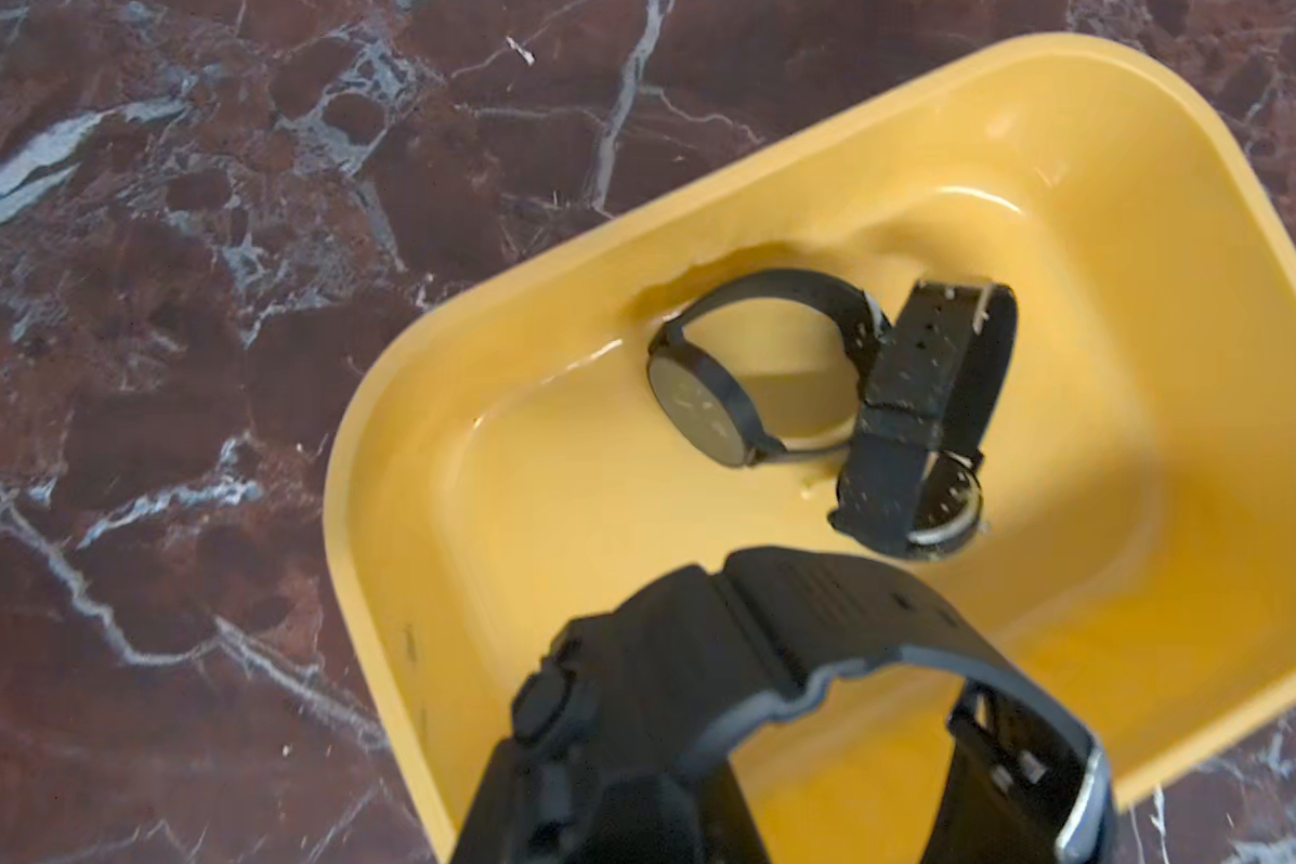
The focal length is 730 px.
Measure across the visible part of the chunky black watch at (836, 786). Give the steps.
Physical span ≈ 7.3 cm
Opposite edges: (480, 786), (1111, 786)
Apparent span = 1111 - 480 = 631 px
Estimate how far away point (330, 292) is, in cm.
23.5
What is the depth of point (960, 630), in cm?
8.7
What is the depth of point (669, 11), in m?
0.25
